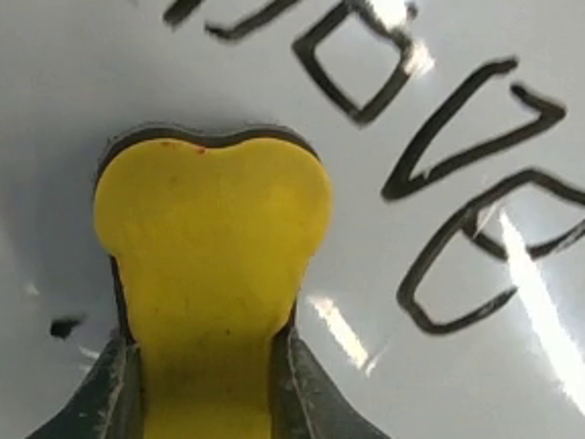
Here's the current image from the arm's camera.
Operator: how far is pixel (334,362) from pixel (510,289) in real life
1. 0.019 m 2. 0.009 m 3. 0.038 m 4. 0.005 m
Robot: 3.
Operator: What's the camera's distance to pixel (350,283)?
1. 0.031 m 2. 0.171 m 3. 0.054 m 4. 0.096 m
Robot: 2.
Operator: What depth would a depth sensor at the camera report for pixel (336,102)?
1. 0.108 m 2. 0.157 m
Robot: 2.
